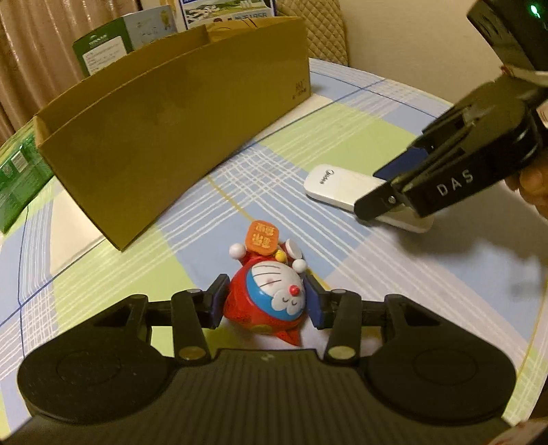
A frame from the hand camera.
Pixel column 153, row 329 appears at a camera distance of sixteen centimetres.
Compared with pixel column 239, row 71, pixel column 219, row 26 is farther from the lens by twelve centimetres.
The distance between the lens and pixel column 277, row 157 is twenty-seven centimetres.
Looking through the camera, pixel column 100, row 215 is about eighteen centimetres away.
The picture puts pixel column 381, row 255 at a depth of eighteen centimetres.
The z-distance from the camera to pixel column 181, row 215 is twenty-four centimetres.
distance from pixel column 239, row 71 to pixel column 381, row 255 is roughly twenty-two centimetres
